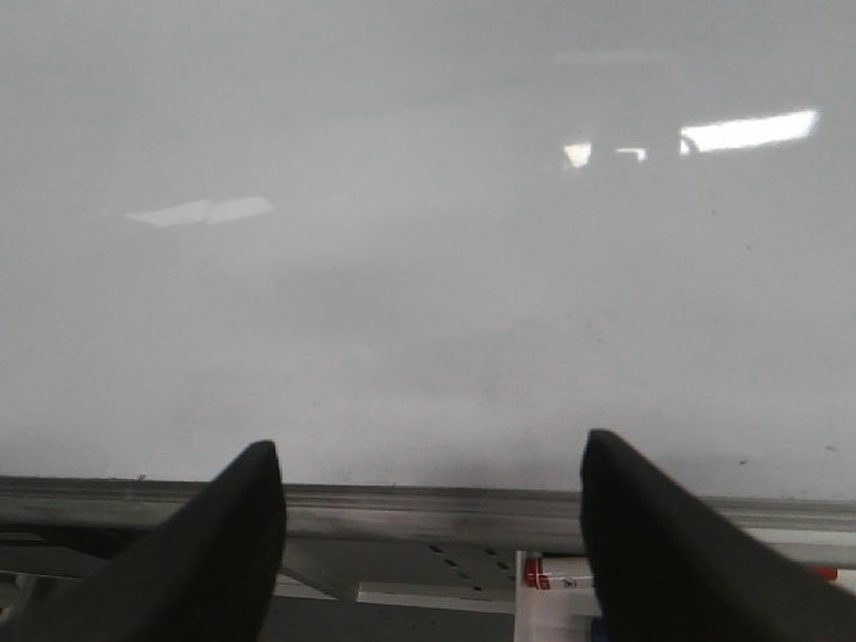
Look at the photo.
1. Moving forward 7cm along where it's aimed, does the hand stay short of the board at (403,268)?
yes
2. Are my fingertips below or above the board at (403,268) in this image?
The fingertips appear below the board at (403,268) in the image.
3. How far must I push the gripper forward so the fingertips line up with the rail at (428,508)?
0.083m or so.
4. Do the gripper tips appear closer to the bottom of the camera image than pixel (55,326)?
Yes.
